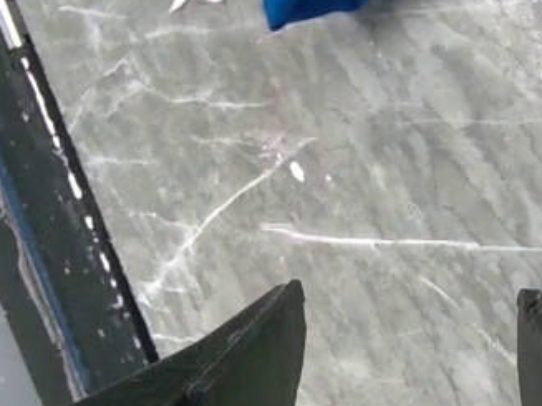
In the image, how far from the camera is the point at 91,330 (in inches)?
16.00

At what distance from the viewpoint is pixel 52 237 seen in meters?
0.414

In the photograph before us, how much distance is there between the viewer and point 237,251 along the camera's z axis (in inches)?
12.31

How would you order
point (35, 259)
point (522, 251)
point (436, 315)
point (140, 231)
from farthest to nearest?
point (35, 259), point (140, 231), point (436, 315), point (522, 251)

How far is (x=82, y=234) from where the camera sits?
1.296 ft

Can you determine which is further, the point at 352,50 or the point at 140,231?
the point at 140,231

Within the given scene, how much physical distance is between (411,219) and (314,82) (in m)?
0.062

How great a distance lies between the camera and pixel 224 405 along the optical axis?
97 mm

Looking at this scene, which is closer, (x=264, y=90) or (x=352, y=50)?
(x=352, y=50)

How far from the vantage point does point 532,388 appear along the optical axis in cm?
11.0

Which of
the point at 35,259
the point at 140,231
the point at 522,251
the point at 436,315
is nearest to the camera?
the point at 522,251

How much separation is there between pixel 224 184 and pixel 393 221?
0.284ft

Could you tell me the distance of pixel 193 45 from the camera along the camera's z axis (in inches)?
12.05

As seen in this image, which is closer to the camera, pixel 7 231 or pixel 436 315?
pixel 436 315

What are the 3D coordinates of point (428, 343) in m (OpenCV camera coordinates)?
(0.056, 0.050, 0.250)

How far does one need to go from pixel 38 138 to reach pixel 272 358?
0.311 m

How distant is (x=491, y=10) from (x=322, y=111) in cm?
7.7

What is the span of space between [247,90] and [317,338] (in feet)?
0.333

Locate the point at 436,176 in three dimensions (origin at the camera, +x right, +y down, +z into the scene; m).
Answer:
(0.055, -0.009, 0.233)

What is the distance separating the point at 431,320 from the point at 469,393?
0.094 feet

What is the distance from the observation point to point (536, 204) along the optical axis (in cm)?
20.9

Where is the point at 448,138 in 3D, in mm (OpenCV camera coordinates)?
(57, -21, 227)

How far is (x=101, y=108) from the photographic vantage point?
1.184 ft
